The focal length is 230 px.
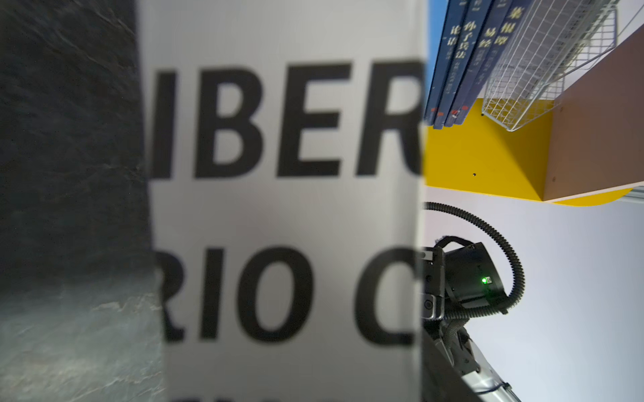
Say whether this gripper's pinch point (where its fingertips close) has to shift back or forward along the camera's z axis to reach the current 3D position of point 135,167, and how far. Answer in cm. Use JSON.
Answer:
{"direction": "forward", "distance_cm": 2.7}

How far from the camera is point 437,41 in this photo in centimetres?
13.5

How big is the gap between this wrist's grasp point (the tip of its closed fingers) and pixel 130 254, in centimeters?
11.4

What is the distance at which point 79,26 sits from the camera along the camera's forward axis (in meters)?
0.094

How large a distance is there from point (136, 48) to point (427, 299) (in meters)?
0.272

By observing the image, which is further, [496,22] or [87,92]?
[496,22]

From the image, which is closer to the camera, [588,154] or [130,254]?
[130,254]

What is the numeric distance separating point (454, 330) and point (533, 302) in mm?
650

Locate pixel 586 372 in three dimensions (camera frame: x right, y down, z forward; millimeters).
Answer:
(729, 457, 629)

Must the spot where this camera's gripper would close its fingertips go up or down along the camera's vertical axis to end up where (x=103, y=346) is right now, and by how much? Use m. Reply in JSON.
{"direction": "down", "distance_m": 0.023}

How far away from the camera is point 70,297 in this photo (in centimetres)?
10.4

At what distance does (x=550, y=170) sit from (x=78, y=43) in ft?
2.107

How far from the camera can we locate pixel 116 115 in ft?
0.360

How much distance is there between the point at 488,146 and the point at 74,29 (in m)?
0.604

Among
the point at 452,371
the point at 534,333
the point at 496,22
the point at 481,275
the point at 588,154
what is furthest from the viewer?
the point at 534,333

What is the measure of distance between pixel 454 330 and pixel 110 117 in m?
0.379

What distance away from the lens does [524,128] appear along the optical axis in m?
0.470

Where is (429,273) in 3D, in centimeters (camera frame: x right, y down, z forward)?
(10.7, 7.3, 23.3)

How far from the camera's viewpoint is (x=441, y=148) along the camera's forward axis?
517 mm

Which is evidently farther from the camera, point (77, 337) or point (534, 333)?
point (534, 333)

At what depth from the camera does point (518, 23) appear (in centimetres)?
12.3

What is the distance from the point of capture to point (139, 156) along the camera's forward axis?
12.2 centimetres

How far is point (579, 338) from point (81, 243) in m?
1.074

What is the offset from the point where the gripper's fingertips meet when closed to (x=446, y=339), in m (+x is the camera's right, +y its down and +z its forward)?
(0.154, 0.117, 0.191)

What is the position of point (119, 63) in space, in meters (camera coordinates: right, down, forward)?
(-0.099, -0.060, 0.108)

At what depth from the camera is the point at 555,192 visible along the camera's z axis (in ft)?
1.360

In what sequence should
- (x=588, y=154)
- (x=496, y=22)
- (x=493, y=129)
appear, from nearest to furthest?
(x=496, y=22) → (x=588, y=154) → (x=493, y=129)
